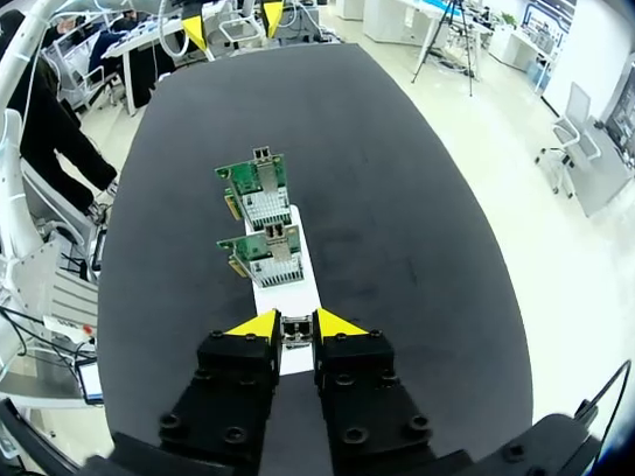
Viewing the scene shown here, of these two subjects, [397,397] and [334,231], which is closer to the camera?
[397,397]

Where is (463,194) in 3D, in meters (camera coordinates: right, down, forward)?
(0.259, -0.073, 0.376)

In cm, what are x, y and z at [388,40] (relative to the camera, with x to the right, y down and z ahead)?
(94.6, -248.3, 228.8)

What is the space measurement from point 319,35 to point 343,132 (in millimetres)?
2398

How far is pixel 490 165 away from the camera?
56.03 inches

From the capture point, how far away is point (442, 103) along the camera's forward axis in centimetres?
171.6

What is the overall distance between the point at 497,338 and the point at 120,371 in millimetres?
564

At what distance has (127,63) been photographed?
1.259 metres

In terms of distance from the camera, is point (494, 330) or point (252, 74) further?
point (252, 74)

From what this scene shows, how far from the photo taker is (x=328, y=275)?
31.9cm

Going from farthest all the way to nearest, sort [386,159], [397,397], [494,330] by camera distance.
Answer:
1. [386,159]
2. [494,330]
3. [397,397]

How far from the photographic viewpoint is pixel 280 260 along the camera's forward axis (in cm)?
23.3

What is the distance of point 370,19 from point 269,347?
11.395 feet

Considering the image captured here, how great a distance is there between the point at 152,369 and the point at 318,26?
2.797 metres

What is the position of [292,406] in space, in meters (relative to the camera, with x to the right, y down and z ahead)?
(-0.027, 0.206, 0.248)

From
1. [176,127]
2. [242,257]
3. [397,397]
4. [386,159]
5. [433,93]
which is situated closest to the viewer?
[397,397]

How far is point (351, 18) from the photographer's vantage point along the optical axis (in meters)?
2.703

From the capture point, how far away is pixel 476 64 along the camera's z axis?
6.308 feet

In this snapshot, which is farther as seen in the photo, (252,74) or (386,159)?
(252,74)

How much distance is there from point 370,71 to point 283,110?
0.965ft

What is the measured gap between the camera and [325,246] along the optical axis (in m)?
0.337

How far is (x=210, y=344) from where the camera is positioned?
0.091 m

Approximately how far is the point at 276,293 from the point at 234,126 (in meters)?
0.348
